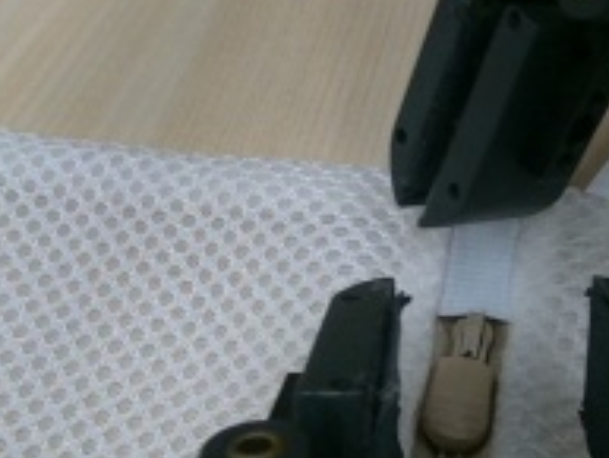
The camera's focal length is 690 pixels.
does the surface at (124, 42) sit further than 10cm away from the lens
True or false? true
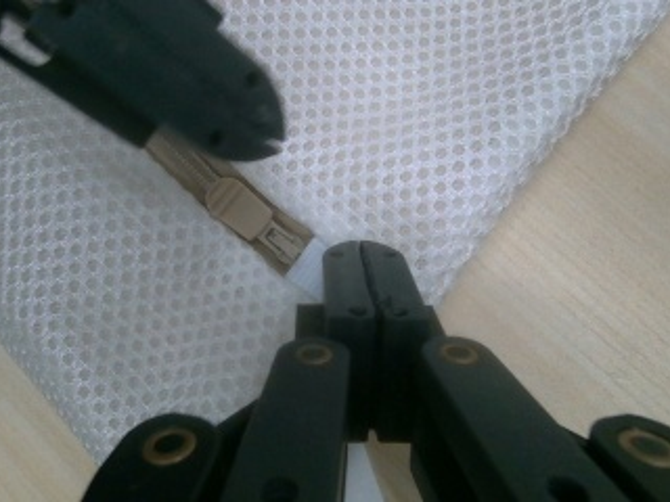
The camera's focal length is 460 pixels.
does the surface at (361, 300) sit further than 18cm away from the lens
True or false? false
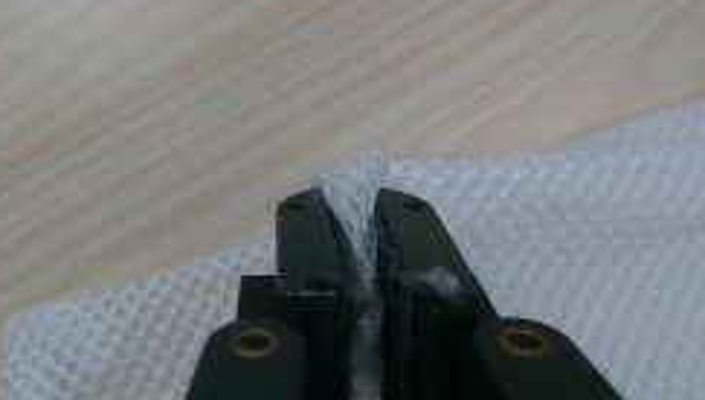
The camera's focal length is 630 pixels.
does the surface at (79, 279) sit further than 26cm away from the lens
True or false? false
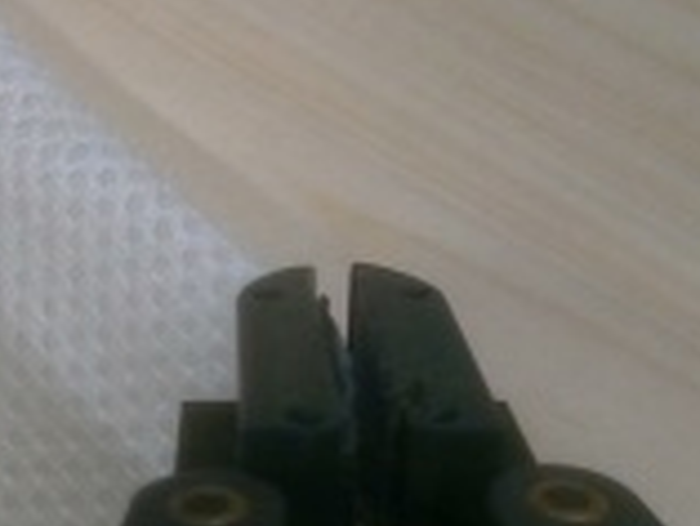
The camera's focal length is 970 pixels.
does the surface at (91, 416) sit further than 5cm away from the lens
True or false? true
